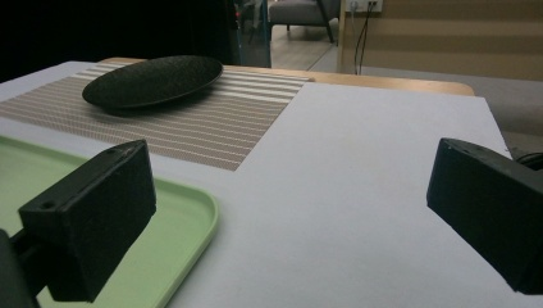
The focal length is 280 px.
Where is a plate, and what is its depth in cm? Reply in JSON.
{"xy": [154, 80], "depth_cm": 46.2}
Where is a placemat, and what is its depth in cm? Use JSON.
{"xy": [192, 128], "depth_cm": 33.8}
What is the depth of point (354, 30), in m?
1.413
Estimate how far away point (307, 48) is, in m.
3.121
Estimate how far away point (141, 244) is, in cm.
19.9
